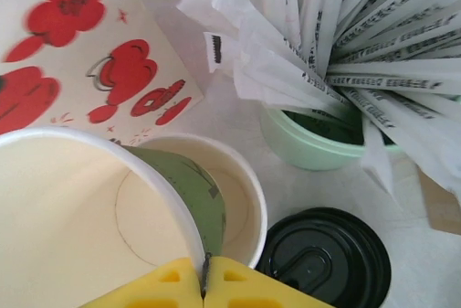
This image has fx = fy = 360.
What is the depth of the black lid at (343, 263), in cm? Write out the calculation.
Physical span ~ 9.4 cm
Endpoints: (274, 225), (388, 288)
Apparent span = sqrt((388 - 274)**2 + (288 - 225)**2) = 130 px
Depth = focal length * physical span / apparent span = 360 * 9.4 / 130 = 26.0 cm
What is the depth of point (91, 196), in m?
0.15
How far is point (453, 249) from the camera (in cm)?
29.2
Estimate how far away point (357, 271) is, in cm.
27.1
